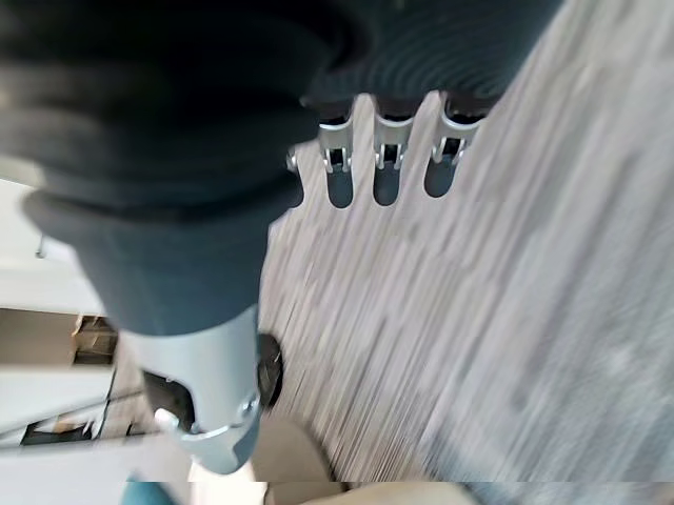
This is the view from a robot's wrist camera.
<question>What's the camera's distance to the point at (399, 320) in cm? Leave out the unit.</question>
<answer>88.7</answer>
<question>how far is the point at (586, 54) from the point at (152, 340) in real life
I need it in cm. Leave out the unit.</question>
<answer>91.6</answer>
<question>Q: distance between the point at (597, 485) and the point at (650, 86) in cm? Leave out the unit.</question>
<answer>67.8</answer>
